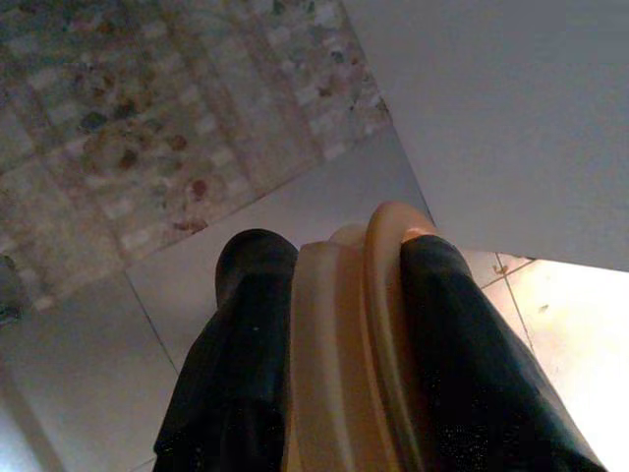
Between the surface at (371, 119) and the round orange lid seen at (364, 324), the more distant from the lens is the surface at (371, 119).
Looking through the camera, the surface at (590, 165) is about 0.345m away.
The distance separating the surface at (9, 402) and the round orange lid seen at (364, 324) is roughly 0.757m.
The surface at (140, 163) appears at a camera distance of 0.620m.
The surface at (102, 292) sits 0.624m from the camera.
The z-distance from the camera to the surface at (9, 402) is 0.603m.
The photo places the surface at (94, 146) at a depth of 0.606m.
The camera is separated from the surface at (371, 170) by 0.688m.
